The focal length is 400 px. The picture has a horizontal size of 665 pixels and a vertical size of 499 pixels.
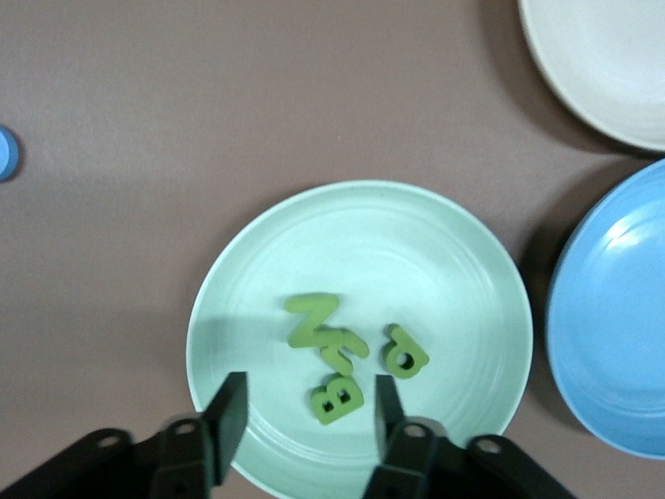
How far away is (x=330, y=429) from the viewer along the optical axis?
0.823 feet

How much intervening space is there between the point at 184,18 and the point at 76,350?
19.9 centimetres

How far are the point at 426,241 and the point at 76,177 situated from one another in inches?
7.88

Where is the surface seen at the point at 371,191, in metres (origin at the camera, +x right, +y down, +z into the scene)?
(0.019, -0.033, 0.217)

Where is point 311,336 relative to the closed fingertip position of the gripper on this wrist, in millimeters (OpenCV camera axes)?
(-4, -14, 71)

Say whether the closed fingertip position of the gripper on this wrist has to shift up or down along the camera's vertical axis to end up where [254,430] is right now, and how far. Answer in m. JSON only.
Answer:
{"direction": "down", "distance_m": 0.043}

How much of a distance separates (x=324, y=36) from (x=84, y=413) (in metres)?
0.26

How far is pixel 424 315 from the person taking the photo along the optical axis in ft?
0.81

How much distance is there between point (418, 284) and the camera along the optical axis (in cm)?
24.3

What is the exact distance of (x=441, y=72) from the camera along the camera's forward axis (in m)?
0.23

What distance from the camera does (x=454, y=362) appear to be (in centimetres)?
25.0

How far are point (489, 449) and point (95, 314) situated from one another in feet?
0.73

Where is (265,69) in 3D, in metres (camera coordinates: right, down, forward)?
(-0.039, -0.102, 0.222)

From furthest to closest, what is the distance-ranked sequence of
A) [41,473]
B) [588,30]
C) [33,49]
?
[588,30] > [33,49] > [41,473]

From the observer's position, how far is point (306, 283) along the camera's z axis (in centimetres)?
23.7

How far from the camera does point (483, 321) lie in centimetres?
24.2

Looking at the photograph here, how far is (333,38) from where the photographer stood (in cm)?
22.3

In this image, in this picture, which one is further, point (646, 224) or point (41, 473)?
point (646, 224)

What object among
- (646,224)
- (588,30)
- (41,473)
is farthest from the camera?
(646,224)

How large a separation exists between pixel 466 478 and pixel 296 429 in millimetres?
164

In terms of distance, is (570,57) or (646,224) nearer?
(570,57)

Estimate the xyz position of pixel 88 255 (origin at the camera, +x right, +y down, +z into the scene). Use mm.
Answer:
(-141, 1, 229)

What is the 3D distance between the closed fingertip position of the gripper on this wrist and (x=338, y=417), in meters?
0.09

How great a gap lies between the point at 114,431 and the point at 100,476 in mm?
14

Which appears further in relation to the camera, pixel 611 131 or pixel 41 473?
pixel 611 131

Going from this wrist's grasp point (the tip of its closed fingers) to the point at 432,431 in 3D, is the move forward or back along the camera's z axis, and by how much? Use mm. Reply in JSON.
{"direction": "back", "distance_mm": 48}

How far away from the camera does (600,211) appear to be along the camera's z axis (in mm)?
232
